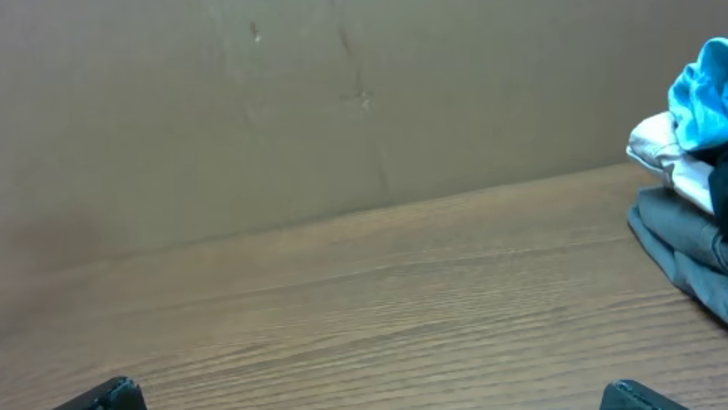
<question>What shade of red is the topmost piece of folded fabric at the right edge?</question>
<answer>It isn't red; the topmost piece of fabric is bright blue.</answer>
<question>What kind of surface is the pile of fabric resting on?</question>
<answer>A brown wood-grain surface</answer>
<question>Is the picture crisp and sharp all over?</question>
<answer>No, it looks somewhat soft and hazy, especially towards the left side.</answer>
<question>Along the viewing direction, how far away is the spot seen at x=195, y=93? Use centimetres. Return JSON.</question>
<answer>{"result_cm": 61.7}</answer>
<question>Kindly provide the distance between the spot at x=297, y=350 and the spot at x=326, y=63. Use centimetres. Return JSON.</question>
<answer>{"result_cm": 34.0}</answer>
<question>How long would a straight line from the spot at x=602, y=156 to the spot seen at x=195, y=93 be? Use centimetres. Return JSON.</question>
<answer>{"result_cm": 51.0}</answer>
